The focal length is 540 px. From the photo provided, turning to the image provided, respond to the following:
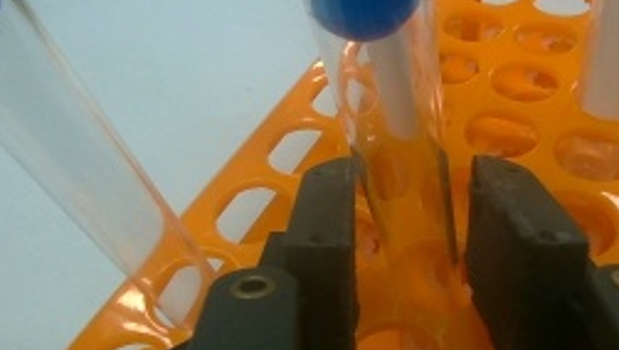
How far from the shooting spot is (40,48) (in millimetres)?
78

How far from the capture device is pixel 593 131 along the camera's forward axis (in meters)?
0.126

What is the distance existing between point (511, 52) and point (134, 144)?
0.153 m

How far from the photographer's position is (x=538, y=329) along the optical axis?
71mm

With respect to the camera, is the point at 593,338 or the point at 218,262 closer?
the point at 593,338

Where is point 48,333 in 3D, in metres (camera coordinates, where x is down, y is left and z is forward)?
(0.049, 0.080, 0.172)

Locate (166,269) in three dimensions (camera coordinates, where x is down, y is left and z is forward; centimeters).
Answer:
(1.8, 2.7, 10.6)

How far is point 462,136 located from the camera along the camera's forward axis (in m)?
0.131

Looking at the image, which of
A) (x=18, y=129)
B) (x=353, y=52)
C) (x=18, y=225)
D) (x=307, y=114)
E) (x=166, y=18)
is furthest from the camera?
(x=166, y=18)

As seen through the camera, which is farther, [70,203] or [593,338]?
[70,203]

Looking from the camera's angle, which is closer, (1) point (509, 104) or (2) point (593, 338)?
(2) point (593, 338)

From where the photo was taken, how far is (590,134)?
126 millimetres

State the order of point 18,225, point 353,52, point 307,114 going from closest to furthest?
point 353,52 < point 307,114 < point 18,225

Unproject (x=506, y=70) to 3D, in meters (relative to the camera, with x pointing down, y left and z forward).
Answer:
(-0.030, -0.056, 0.148)

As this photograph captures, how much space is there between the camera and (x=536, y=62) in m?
0.146

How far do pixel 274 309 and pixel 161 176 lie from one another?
157 millimetres

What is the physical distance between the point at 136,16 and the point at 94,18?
0.080 feet

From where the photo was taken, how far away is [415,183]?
3.00 inches

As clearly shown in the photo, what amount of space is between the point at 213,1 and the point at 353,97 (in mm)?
264

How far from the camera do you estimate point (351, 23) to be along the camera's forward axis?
2.22 inches

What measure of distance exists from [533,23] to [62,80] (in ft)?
0.442

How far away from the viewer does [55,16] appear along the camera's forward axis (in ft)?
1.061
